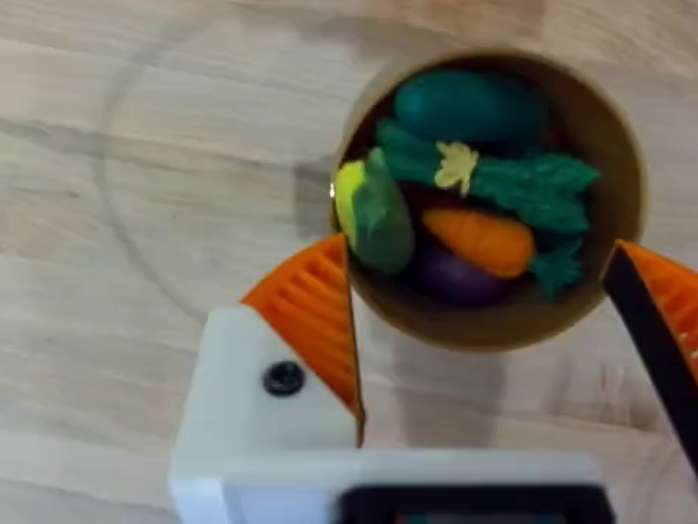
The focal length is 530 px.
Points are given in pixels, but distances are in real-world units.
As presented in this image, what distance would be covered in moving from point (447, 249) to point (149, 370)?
0.229m

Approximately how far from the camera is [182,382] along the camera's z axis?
1.200 ft

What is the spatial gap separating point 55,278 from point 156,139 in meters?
0.119

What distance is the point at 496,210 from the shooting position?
246mm

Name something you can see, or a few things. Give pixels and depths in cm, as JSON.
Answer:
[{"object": "orange-and-green plush carrot", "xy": [477, 236], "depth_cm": 24.3}, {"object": "bucket", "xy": [615, 162], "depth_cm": 24.1}]

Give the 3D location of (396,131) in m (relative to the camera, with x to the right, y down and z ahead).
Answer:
(0.021, -0.057, 0.232)

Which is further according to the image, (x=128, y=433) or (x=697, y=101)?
(x=128, y=433)

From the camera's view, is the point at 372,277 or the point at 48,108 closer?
the point at 372,277

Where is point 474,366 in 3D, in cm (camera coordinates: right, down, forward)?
(8.4, 7.0, 35.4)

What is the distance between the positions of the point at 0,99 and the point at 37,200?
0.068 metres

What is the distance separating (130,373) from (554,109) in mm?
313

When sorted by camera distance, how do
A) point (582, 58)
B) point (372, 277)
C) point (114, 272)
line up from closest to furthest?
point (372, 277), point (582, 58), point (114, 272)

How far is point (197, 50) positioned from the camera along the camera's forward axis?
0.334 meters

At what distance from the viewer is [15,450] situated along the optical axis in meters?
0.380

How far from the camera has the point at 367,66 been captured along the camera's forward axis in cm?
32.9

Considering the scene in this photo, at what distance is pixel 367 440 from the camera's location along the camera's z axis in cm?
36.6

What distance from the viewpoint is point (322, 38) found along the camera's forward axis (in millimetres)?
328

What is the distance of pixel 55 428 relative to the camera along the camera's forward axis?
376 mm
